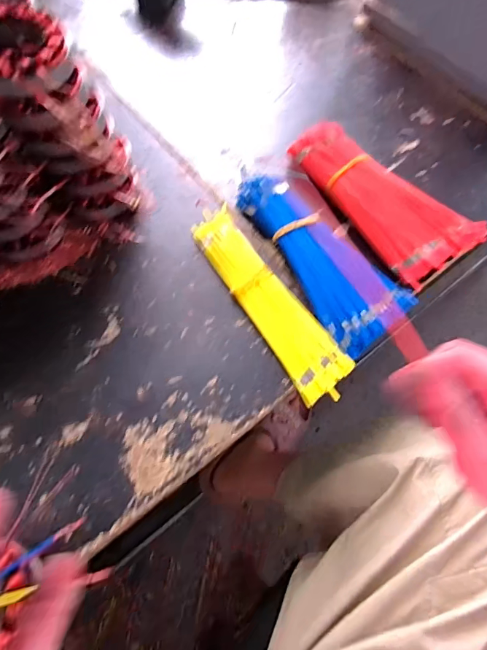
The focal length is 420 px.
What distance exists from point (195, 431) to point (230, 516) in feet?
1.789

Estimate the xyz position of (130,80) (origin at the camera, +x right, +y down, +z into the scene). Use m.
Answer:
(-0.170, -0.371, 0.626)

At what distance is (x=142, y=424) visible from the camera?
1.313ft

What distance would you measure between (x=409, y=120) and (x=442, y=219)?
0.227 meters

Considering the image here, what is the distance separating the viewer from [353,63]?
2.164 feet

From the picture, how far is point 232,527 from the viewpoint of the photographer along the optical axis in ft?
2.820

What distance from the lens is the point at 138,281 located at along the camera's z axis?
1.547 feet

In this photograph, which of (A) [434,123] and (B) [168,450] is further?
(A) [434,123]

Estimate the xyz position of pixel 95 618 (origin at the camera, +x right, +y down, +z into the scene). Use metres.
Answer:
(-0.265, 0.530, 0.800)

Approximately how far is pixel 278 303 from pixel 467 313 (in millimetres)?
837

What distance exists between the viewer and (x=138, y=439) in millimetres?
395

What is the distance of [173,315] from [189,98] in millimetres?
386

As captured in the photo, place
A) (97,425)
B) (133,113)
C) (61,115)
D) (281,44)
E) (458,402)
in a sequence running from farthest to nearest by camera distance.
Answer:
1. (281,44)
2. (133,113)
3. (97,425)
4. (61,115)
5. (458,402)

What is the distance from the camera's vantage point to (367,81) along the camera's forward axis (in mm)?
639

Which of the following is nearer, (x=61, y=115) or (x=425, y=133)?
(x=61, y=115)

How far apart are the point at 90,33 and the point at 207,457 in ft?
2.229

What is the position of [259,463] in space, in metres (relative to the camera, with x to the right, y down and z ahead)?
(0.030, 0.235, 0.722)

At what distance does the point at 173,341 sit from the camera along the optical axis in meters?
0.440

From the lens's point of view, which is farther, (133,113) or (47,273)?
(133,113)

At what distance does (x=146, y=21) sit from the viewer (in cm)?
68.3

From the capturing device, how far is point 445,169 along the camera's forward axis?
0.565m

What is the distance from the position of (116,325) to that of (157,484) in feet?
0.547

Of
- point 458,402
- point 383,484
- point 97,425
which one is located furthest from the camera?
point 383,484
